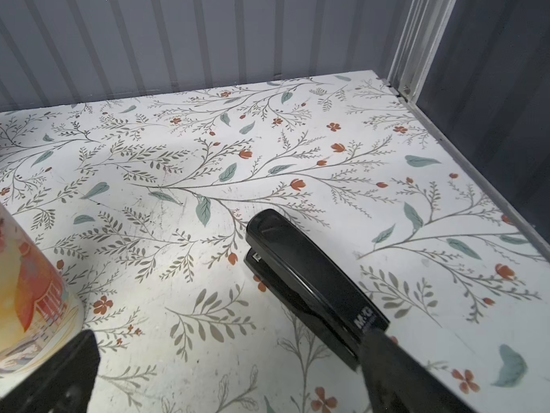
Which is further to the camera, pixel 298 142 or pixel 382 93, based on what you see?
pixel 382 93

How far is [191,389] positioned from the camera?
0.167m

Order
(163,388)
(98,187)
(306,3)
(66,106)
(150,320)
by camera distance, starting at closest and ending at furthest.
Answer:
1. (163,388)
2. (150,320)
3. (98,187)
4. (306,3)
5. (66,106)

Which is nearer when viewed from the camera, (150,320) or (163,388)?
(163,388)

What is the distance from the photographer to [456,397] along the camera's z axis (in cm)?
7.2

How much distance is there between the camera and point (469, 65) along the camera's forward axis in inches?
14.49

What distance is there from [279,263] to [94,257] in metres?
0.172

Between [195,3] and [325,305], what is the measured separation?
0.379m

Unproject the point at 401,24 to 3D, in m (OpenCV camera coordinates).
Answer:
(0.177, -0.244, 0.407)

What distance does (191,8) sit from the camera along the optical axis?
13.44 inches

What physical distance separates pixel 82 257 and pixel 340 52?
42.6 centimetres

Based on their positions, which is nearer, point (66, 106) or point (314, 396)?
point (314, 396)

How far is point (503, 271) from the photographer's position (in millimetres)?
233

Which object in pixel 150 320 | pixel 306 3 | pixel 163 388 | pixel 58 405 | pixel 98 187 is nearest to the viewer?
pixel 58 405

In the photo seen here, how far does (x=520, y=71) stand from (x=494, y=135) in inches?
2.49

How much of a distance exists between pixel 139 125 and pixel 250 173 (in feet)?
0.634

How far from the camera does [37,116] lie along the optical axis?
375mm

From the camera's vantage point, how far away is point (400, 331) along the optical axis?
0.657 feet

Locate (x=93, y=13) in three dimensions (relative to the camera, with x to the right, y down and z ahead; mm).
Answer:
(-247, -246, 322)

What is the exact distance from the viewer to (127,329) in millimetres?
187

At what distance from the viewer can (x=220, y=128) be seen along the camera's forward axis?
1.182 ft

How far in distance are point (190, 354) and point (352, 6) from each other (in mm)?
433

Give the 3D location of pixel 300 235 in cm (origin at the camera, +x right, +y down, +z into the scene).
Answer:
(1.6, 1.8, 18.9)
